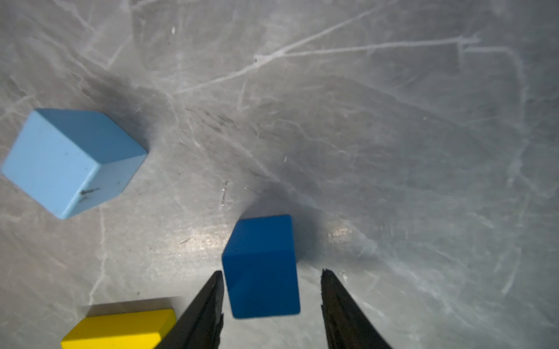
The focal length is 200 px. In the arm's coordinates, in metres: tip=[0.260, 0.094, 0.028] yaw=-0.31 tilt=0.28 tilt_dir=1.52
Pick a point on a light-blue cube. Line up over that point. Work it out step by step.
Light-blue cube: pixel (72, 161)
Spot straight below the gripper: (271, 281)
Offset right in the picture: about -0.075 m
Offset up in the picture: about 0.056 m
Picture right, in the arm's axes = (cos(yaw), sin(yaw)) = (cos(-0.31), sin(-0.31)) = (0.952, -0.305)
Picture up, in the arm's axes = (-sin(yaw), cos(yaw)) = (0.305, 0.952)
Move = offset right * picture right + offset up * picture up = -0.075 * (0.952, -0.305) + 0.056 * (0.305, 0.952) = (-0.054, 0.076) m
Goal = tip + move = (0.260, 0.094) + (-0.054, 0.076) = (0.206, 0.170) m
Distance to move = sqrt((-0.054)^2 + 0.076^2) = 0.093 m
Lined up to begin with (within 0.02 m)? 0.093 >= 0.02, so no
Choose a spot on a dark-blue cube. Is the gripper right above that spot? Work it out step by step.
Dark-blue cube: pixel (259, 253)
Spot straight below the gripper: (271, 281)
Offset right in the picture: about -0.004 m
Offset up in the picture: about 0.022 m
Picture right, in the arm's axes = (cos(yaw), sin(yaw)) = (cos(-0.31), sin(-0.31)) = (0.952, -0.305)
Picture up, in the arm's axes = (-sin(yaw), cos(yaw)) = (0.305, 0.952)
Move = offset right * picture right + offset up * picture up = -0.004 * (0.952, -0.305) + 0.022 * (0.305, 0.952) = (0.003, 0.022) m
Goal = tip + move = (0.260, 0.094) + (0.003, 0.022) = (0.263, 0.116) m
Distance to move = sqrt(0.003^2 + 0.022^2) = 0.022 m
Lined up (within 0.02 m)? 0.022 >= 0.02, so no
